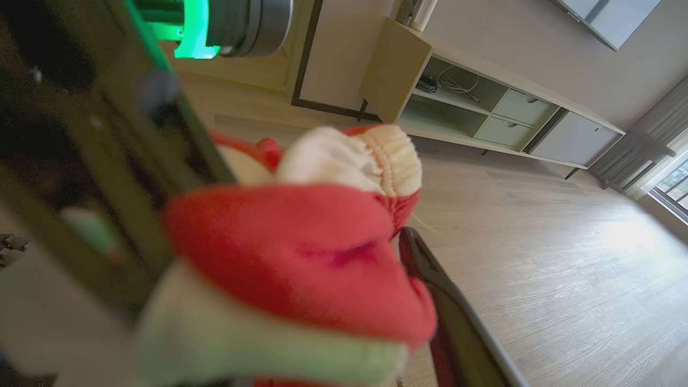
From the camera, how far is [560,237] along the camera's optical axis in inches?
55.48

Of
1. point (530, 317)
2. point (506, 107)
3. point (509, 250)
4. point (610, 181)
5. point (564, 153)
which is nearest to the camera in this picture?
point (530, 317)

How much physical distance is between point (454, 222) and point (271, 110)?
996mm

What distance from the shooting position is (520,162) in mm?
2086

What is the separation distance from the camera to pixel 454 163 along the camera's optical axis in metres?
1.602

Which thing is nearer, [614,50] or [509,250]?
[509,250]

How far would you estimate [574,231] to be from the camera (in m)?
1.514

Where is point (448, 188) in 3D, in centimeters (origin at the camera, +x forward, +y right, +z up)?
(134.6, 53.5, 1.9)

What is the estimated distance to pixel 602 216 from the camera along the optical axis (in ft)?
6.197

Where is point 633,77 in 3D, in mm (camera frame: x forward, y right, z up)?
(2153, 2495, 996)

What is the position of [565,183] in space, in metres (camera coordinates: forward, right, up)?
(2.116, 1.806, 0.080)

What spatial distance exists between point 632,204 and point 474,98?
244.9cm

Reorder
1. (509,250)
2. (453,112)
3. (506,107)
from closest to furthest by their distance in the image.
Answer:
(509,250), (506,107), (453,112)

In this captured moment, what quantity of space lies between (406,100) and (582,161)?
5.808 ft

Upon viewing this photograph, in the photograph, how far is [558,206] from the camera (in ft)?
5.627

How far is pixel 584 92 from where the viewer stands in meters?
2.096

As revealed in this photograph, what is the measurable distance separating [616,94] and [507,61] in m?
1.454

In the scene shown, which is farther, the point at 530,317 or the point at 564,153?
the point at 564,153

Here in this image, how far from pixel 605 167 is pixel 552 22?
1920mm

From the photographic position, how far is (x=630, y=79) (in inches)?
85.18

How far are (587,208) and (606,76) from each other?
1116mm

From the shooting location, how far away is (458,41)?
1.505 meters

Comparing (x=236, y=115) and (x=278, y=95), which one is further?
(x=278, y=95)
